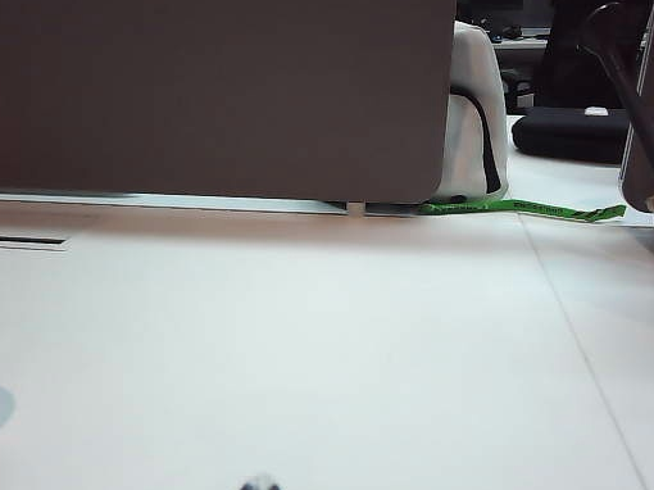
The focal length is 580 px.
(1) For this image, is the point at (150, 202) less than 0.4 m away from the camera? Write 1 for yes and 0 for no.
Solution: 0
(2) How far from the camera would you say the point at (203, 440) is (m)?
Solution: 0.354 m
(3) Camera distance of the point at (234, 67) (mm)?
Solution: 662 mm
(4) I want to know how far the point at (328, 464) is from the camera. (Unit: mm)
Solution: 336 mm
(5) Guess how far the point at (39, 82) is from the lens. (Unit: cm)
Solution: 70.1 cm
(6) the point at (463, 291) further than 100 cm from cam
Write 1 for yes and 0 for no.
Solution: 0
